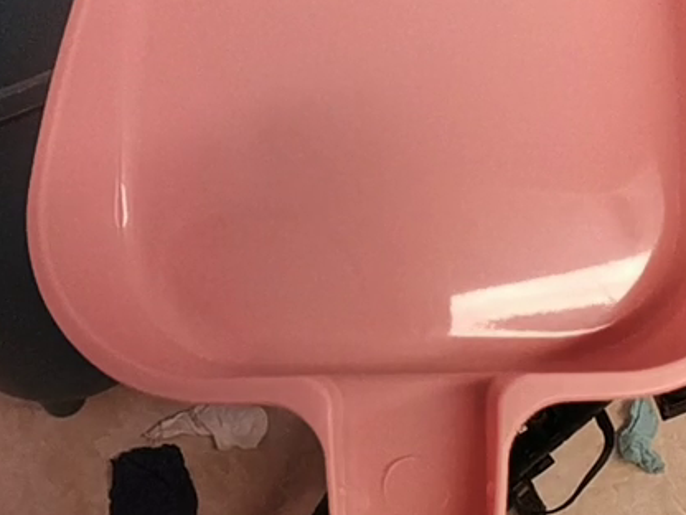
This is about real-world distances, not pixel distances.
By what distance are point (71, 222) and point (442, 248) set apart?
0.237 feet

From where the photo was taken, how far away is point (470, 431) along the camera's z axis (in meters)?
0.077

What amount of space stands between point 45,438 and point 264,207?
1.160 ft

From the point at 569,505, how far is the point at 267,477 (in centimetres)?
21.9

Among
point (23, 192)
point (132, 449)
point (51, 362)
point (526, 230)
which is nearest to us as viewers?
point (526, 230)

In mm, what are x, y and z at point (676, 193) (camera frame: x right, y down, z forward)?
(69, -14, 107)

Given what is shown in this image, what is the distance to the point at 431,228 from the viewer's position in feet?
0.370

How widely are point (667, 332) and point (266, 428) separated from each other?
0.346 metres

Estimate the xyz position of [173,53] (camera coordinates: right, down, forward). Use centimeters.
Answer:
(-3.8, -4.5, 12.2)

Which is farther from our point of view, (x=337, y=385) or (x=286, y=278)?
(x=286, y=278)

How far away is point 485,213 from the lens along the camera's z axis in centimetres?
11.2

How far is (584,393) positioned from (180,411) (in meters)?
0.374

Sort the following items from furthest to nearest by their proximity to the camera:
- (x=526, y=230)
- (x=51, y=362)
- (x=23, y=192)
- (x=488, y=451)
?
(x=51, y=362), (x=23, y=192), (x=526, y=230), (x=488, y=451)

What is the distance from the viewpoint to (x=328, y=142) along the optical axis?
117 millimetres

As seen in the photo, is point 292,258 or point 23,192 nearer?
point 292,258

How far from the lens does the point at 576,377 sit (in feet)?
0.241

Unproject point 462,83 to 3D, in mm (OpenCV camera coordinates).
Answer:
(24, -36, 114)

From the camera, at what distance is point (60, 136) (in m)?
0.102

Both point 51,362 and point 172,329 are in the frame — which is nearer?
point 172,329

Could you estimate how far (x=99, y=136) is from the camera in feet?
0.373

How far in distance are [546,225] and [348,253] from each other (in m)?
0.039

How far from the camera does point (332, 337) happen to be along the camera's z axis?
11.4cm

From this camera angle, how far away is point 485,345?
0.109 meters
